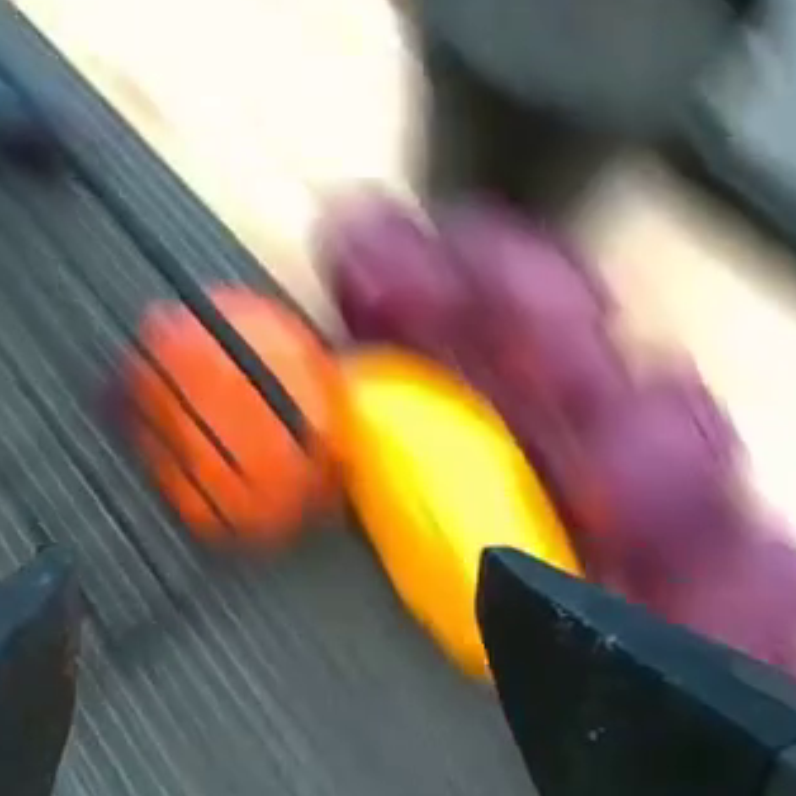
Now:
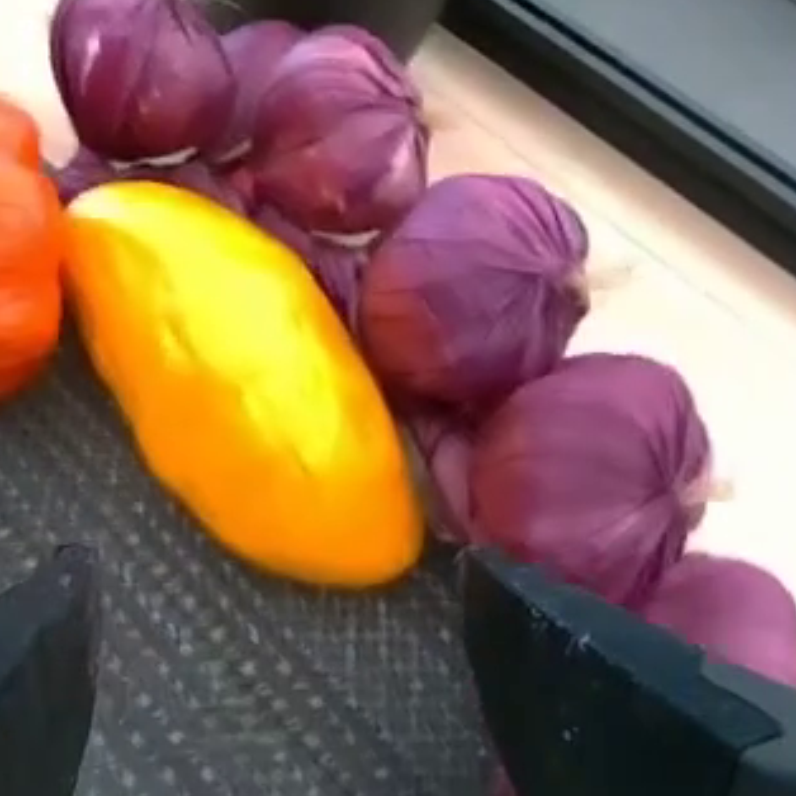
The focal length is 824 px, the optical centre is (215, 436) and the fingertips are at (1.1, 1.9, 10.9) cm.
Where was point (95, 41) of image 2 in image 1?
[373, 288]
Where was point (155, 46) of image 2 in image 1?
[413, 285]
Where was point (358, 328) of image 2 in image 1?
[565, 490]
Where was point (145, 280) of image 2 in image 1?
[394, 452]
